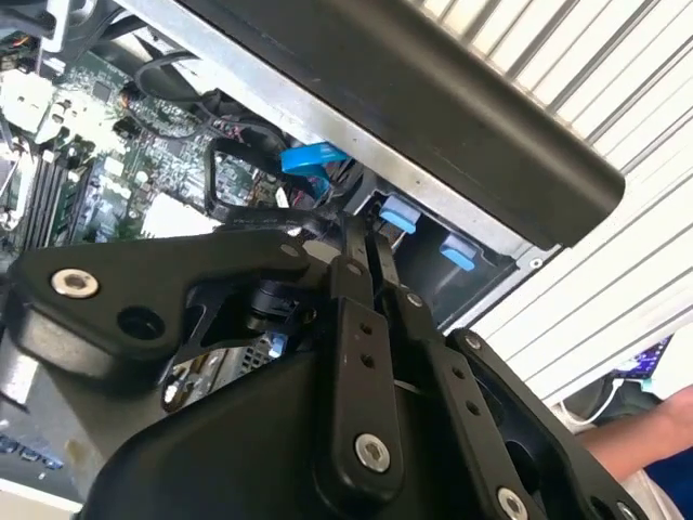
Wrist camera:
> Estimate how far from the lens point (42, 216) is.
Approximately 0.354m
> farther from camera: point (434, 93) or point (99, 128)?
Point (99, 128)
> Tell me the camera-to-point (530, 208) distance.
Approximately 0.161m
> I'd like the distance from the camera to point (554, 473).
Approximately 0.090m
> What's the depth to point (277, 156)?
Approximately 0.326m
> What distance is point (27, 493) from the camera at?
Approximately 0.354m
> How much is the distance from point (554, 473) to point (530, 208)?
Approximately 0.099m
